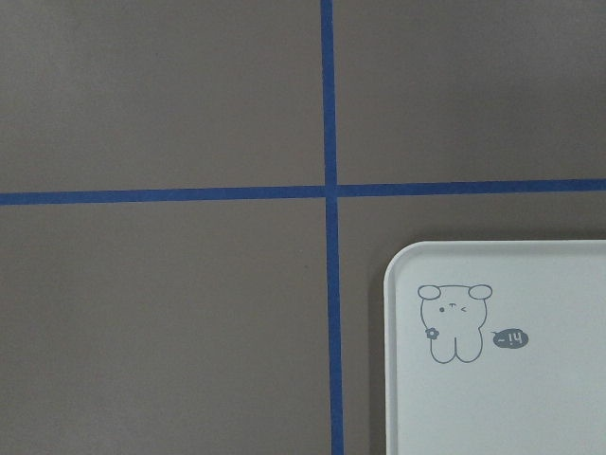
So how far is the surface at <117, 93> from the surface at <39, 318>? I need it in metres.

0.199 metres.

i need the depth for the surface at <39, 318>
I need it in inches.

14.4 inches.

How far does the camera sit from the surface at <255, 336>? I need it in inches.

14.3 inches.

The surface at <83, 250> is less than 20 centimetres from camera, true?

No.

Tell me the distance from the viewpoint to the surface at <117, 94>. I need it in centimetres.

37.1 centimetres.

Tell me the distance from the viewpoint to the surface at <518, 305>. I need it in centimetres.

35.7 centimetres.

